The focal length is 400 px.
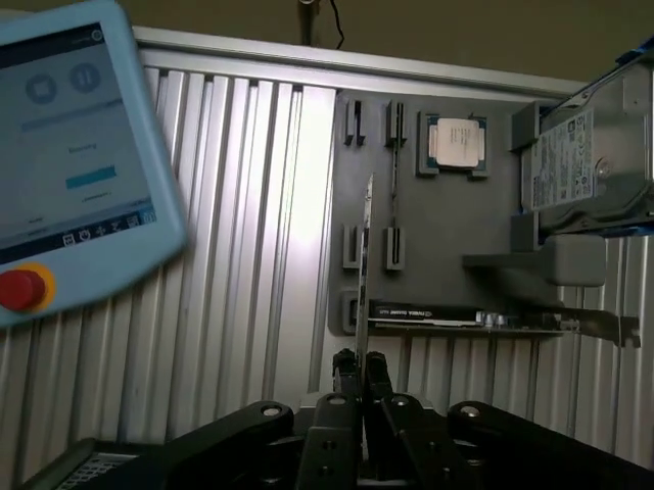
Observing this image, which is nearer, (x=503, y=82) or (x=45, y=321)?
(x=45, y=321)

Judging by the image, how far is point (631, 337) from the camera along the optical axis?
9.40 inches

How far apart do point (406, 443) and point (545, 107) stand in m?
0.332

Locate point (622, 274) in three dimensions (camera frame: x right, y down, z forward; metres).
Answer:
(0.279, 0.023, 0.375)

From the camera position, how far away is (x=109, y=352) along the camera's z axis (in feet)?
1.118

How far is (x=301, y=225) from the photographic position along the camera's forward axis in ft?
1.170

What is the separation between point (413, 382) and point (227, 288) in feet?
0.604

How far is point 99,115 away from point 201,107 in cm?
8.4

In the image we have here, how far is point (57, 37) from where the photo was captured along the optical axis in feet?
1.025

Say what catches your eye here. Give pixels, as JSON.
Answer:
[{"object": "ram", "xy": [365, 256]}]

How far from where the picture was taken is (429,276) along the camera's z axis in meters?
0.353

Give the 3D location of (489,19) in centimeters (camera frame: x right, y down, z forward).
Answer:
(52.5, -73.8, 127.6)

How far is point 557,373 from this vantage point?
36.5 centimetres

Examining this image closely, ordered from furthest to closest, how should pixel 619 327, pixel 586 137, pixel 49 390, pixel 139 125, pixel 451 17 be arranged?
1. pixel 451 17
2. pixel 49 390
3. pixel 139 125
4. pixel 586 137
5. pixel 619 327

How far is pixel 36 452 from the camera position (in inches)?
12.93

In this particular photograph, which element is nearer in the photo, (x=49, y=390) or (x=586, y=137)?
(x=586, y=137)

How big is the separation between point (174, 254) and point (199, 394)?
12.3cm

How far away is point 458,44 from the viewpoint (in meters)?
1.262
